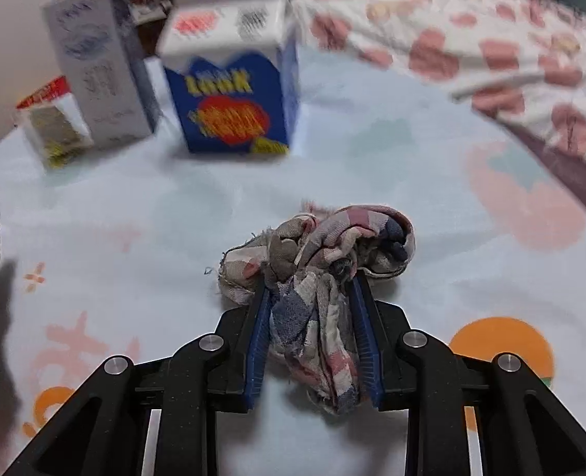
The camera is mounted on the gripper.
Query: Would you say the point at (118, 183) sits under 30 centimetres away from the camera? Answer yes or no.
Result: Yes.
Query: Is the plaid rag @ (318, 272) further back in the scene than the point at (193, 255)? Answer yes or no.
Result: No.
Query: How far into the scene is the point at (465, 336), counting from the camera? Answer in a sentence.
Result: The depth of the point at (465, 336) is 11.6 centimetres.
